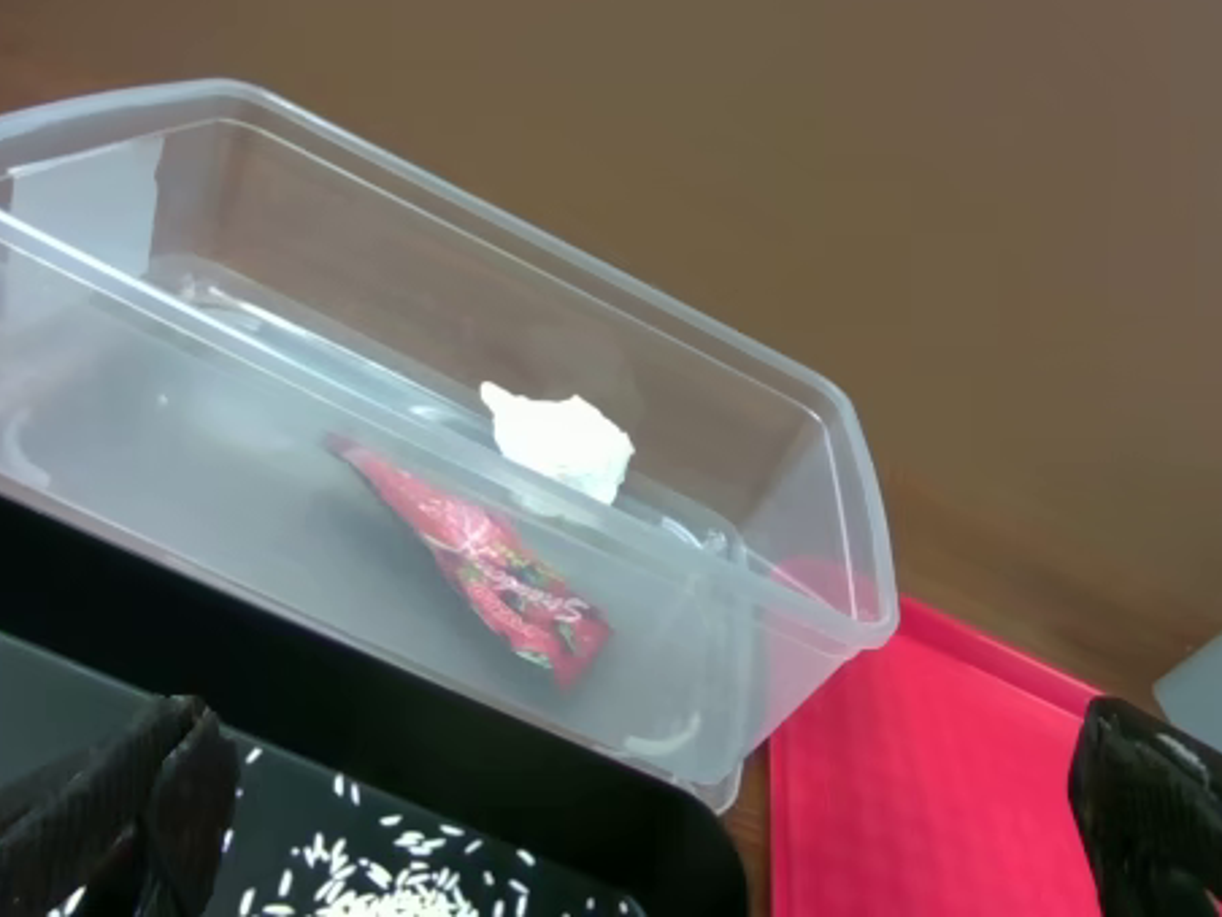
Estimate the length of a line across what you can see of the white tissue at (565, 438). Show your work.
True span ≈ 6.9 cm
Endpoints: (481, 399), (626, 466)
Span in pixels = sqrt((626 - 481)^2 + (466 - 399)^2) = 160 px
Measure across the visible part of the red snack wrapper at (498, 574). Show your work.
True span ≈ 9.2 cm
Endpoints: (385, 461), (588, 664)
Span in pixels = sqrt((588 - 385)^2 + (664 - 461)^2) = 287 px
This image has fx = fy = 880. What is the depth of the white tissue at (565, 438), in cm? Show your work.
Distance = focal length * true span / span in pixels = 880 * 6.9 / 160 = 38.0 cm
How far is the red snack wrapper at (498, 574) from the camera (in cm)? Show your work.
Distance = focal length * true span / span in pixels = 880 * 9.2 / 287 = 28.2 cm
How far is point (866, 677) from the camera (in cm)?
41.8
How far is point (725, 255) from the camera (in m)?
0.595
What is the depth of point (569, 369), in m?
0.422
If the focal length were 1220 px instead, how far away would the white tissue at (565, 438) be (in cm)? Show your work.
Distance = focal length * true span / span in pixels = 1220 * 6.9 / 160 = 52.6 cm
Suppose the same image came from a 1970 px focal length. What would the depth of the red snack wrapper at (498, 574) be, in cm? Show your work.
Distance = focal length * true span / span in pixels = 1970 * 9.2 / 287 = 63.1 cm
